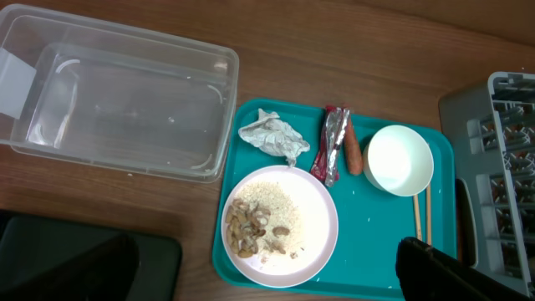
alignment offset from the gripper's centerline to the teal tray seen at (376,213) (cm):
right by 18.9, down by 23.3
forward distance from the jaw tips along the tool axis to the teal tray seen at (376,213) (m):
0.306
